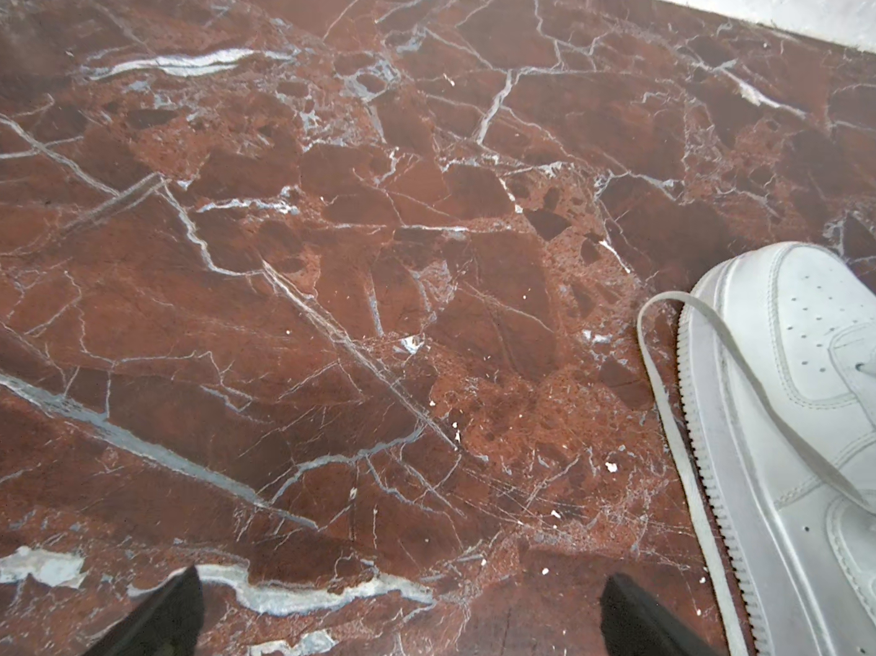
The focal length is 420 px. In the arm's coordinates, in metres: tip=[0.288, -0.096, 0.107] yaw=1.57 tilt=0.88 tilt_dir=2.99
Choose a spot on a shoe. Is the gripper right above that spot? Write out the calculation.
Shoe: pixel (836, 480)
Spot straight below the gripper: (354, 579)
Gap right in the picture ≈ 0.204 m
Gap up in the picture ≈ 0.035 m
Picture right, in the arm's axes = (cos(yaw), sin(yaw)) = (cos(1.57), sin(1.57)) = (0.001, 1.000)
Picture up, in the arm's axes = (-sin(yaw), cos(yaw)) = (-1.000, 0.001)
Move = gap right × picture right + gap up × picture up = 0.204 × (0.001, 1.000) + 0.035 × (-1.000, 0.001) = (-0.035, 0.204) m
New position = tip + move = (0.288, -0.096) + (-0.035, 0.204) = (0.253, 0.108) m
Length of the move = √((-0.035)² + 0.204²) = 0.207 m
Lined up (within 0.02 m)? 0.207 ≥ 0.02, so no
